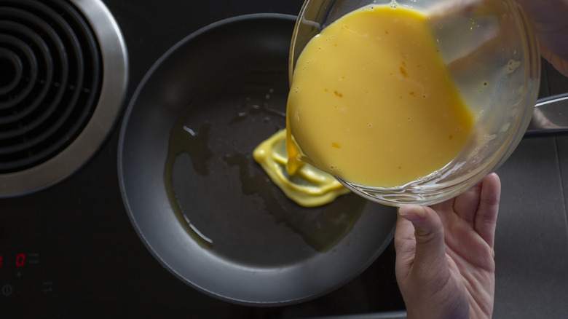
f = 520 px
What is the depth value of the frying pan at (225, 180), in centimeters? A rough figure will do. Answer: 51
